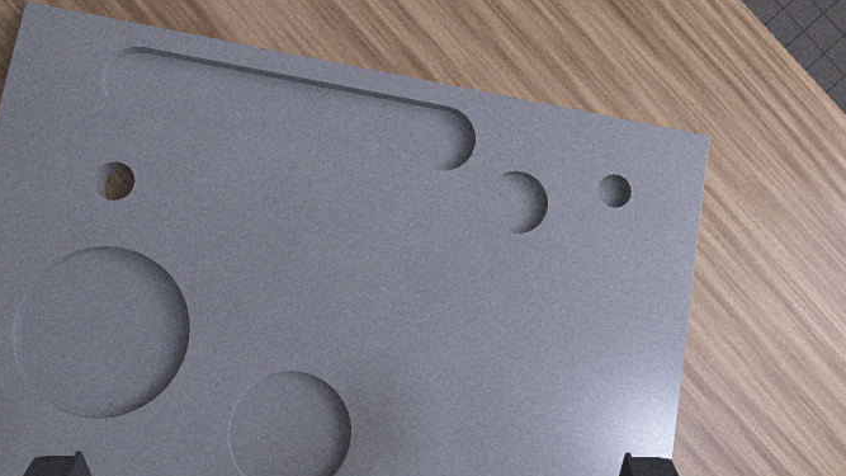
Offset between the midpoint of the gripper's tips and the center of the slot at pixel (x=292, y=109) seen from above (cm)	9.3 cm
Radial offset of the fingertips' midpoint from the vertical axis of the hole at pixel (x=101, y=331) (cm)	7.3 cm
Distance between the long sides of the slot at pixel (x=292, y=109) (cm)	1.9 cm
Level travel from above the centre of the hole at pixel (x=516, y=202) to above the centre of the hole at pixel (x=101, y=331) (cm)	11.9 cm
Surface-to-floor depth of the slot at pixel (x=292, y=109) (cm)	0.4 cm
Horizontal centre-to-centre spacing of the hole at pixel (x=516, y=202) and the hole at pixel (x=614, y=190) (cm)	2.9 cm
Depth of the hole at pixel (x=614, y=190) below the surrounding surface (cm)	0.5 cm
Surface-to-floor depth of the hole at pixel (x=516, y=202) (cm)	0.4 cm
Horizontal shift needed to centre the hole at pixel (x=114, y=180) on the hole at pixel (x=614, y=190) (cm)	14.1 cm
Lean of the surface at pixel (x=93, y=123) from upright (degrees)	90°
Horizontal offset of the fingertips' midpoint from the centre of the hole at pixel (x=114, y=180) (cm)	9.6 cm
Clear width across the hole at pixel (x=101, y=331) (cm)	4.6 cm
